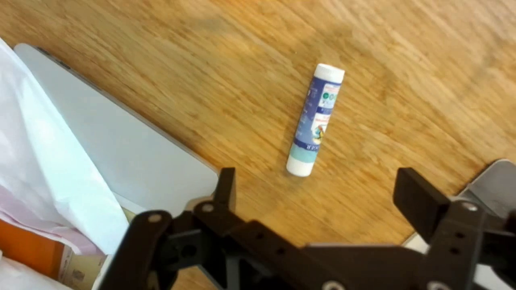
Operator: Check the length of the small tube at pixel (315, 117). (in centimetres) Answer in a sentence.
Robot: The span of the small tube at pixel (315, 117) along its longest direction is 10 cm.
Operator: I want to know how far the small tube at pixel (315, 117) is from the camera. (in centimetres) Answer in a sentence.
Robot: Along the camera's viewing axis, the small tube at pixel (315, 117) is 25 cm out.
Operator: At what distance from the camera does the wooden shelf at pixel (383, 92) appear? (in centimetres) Answer in a sentence.
Robot: Along the camera's viewing axis, the wooden shelf at pixel (383, 92) is 25 cm out.
